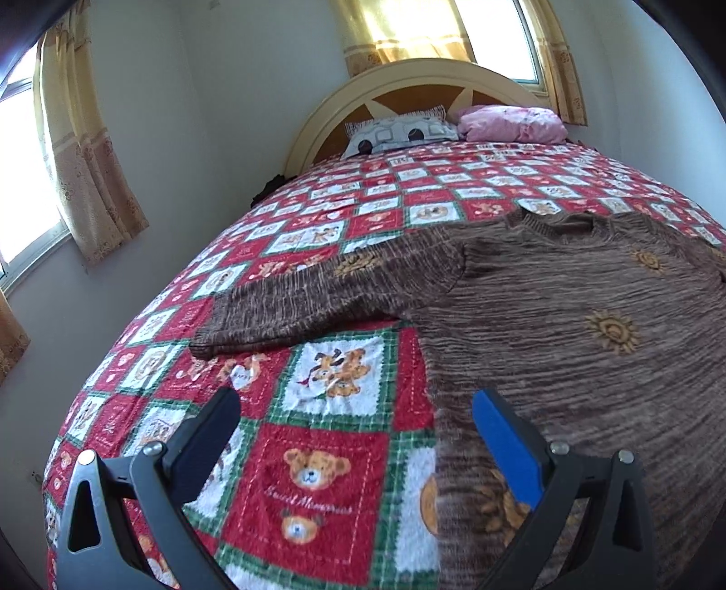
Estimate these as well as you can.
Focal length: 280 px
How far apart, point to point, are the spot at pixel (x=352, y=527) and the brown knit sweater at (x=567, y=309) (cm)? Leave out the unit.
22.5
Tell me the distance from the camera to the curved headboard at (x=409, y=77). In cm, please. Leave out the unit.
118.2
Is the patterned pillow at (x=404, y=132) or is the pink pillow at (x=513, y=123) the farther one from the camera?
patterned pillow
When you look at this photo, can you tell me which of the two, the spot at pixel (x=311, y=145) or the spot at pixel (x=229, y=515), is positioned farther away from the camera that took it?
spot at pixel (x=311, y=145)
Compute the depth of the brown knit sweater at (x=567, y=309) in camera coordinates. In cm, please. Leave out the unit.
18.5
Give me the depth of the spot at pixel (x=184, y=101). In cm, please. Leave out the unit.
122.9
Identify whichever of the spot at pixel (x=352, y=527) and the spot at pixel (x=296, y=409) lies farther from the camera.
spot at pixel (x=296, y=409)
am i right that the spot at pixel (x=400, y=76) is further from camera than the spot at pixel (x=370, y=315)
Reply YES or NO.
YES.
